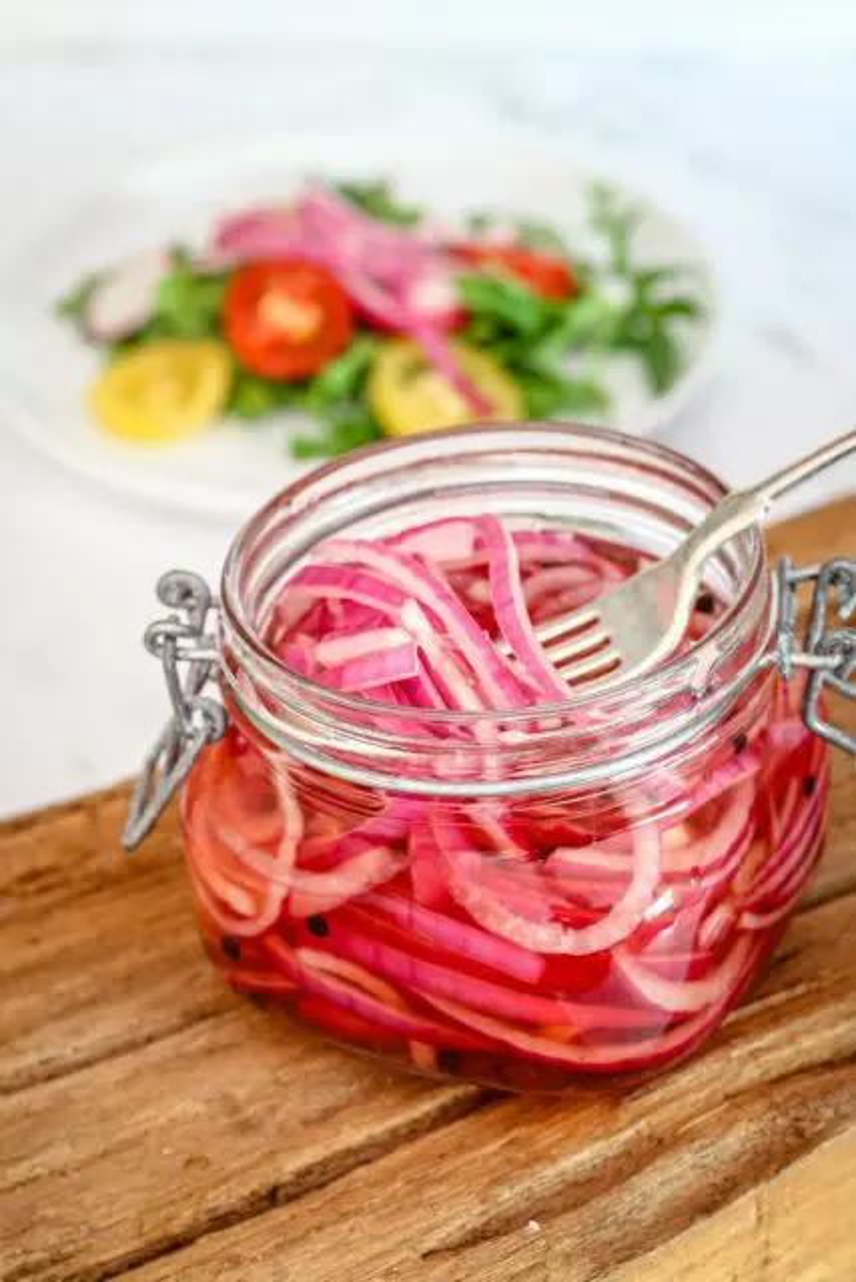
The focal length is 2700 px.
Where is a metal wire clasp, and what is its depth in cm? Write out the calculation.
Pixel: (183, 694)
Endpoints: (133, 848), (197, 575)
Size in pixels = sqrt((197 - 133)^2 + (848 - 575)^2) = 280 px
Actual size ≈ 4.6 cm
Distance from the camera = focal length * actual size / size in pixels = 2700 * 4.6 / 280 = 44.4 cm
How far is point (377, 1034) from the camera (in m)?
0.432
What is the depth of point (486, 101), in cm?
87.9
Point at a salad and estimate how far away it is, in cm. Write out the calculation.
Pixel: (375, 321)
Endpoints: (81, 333), (694, 303)
Size in pixels = sqrt((694 - 81)^2 + (333 - 303)^2) = 614 px
Actual size ≈ 15.5 cm
Distance from the camera = focal length * actual size / size in pixels = 2700 * 15.5 / 614 = 68.2 cm
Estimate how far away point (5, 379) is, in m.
0.664
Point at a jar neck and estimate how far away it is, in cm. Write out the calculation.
Pixel: (494, 738)
Endpoints: (225, 637), (770, 593)
Size in pixels = sqrt((770 - 225)^2 + (637 - 593)^2) = 547 px
Actual size ≈ 8.7 cm
Distance from the camera = focal length * actual size / size in pixels = 2700 * 8.7 / 547 = 42.9 cm
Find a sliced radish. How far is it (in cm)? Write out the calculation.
Pixel: (127, 297)
Endpoints: (95, 341), (163, 251)
Size in pixels = sqrt((163 - 95)^2 + (341 - 251)^2) = 113 px
Actual size ≈ 2.9 cm
Distance from the camera = focal length * actual size / size in pixels = 2700 * 2.9 / 113 = 69.3 cm
